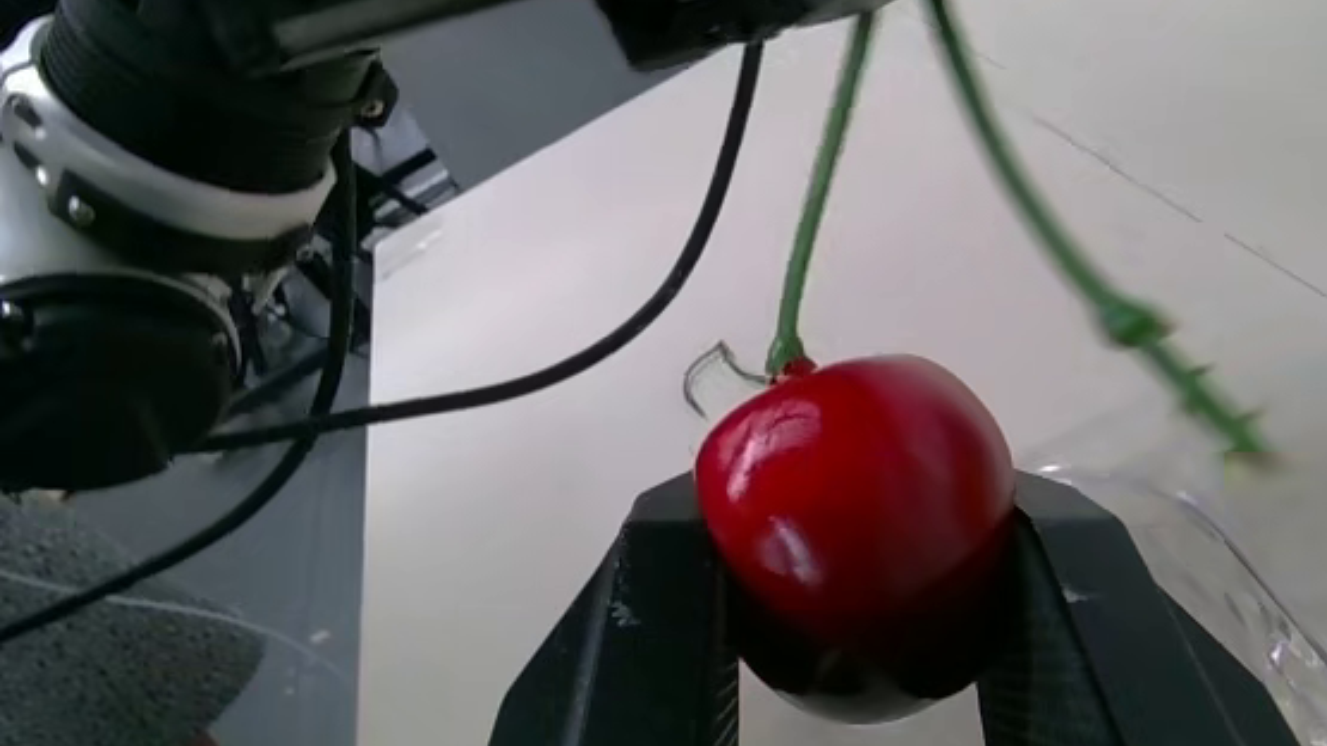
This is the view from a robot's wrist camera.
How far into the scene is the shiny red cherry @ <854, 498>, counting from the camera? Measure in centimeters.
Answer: 7.2 cm
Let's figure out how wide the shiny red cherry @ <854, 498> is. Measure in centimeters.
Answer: 2.4 cm
